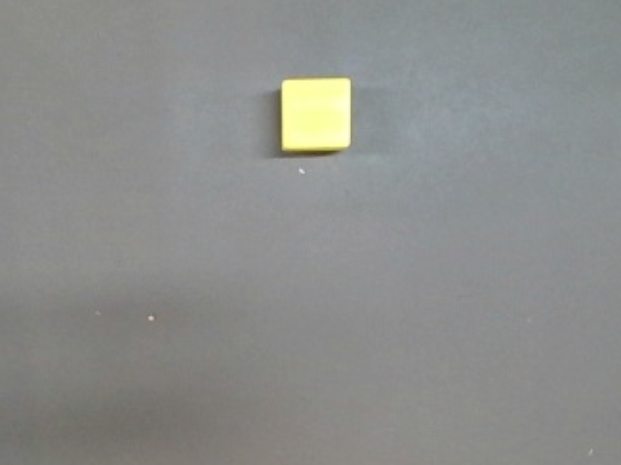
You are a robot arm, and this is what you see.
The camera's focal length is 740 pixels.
1. I'd like to know the width of the block. Measure in cm. Leave out the unit.
5.4
